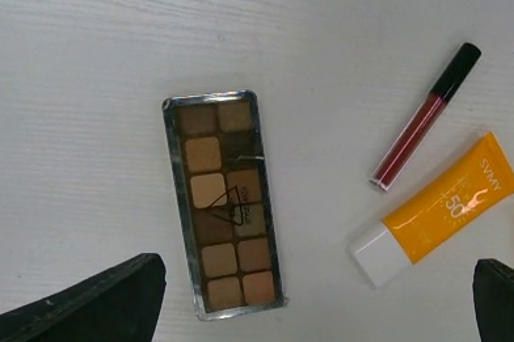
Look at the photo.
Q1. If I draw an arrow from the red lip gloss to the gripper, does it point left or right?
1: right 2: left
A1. 2

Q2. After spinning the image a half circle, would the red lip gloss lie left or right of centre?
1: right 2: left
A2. 2

